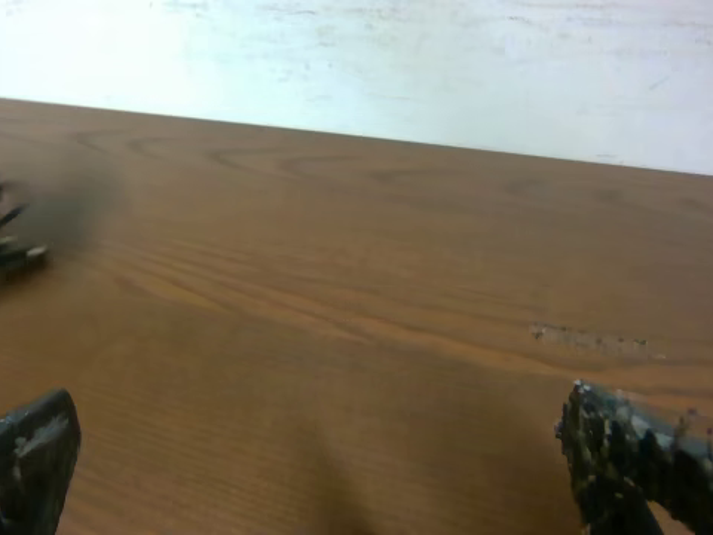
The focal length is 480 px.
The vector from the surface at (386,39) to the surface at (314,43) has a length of 8.4 cm.
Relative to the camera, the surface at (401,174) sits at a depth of 51.5 cm.
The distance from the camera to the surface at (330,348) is 31.2 cm.
